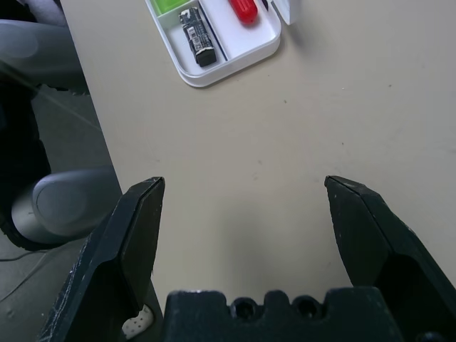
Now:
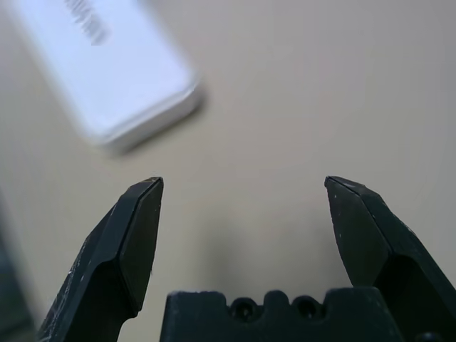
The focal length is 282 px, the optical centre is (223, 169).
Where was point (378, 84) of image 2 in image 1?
out of view
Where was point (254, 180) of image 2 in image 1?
[324, 131]
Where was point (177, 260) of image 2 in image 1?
[245, 194]
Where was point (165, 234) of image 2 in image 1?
[236, 170]
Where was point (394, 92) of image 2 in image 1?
out of view
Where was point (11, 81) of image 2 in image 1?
[108, 16]
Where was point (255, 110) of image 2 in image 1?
[336, 60]
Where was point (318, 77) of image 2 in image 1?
[412, 27]
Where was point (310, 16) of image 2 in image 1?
out of view
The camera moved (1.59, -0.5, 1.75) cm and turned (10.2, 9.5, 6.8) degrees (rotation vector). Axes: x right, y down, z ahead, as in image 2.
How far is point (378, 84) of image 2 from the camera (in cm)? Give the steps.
Same point in image 1: out of view, so can't triangulate
Estimated depth ≈ 22.0 cm
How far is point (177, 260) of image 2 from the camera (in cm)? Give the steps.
Same point in image 1: (245, 194)
Lens distortion: small
Corrected for the turn = (245, 194) rotated by (-10.2, -9.5, -6.8) degrees = (204, 246)
Parallax in x = 204 - 177 = 27 px
Pixels from centre = 204 - 223 = -19 px
Depth = (focal length · move right - pixels from centre · move ahead) / parallax = (282 · 1.59 - (-19) · 1.75) / 27 = (448.38 - (-33.25)) / 27 = 481.63 / 27 = 17.8 cm
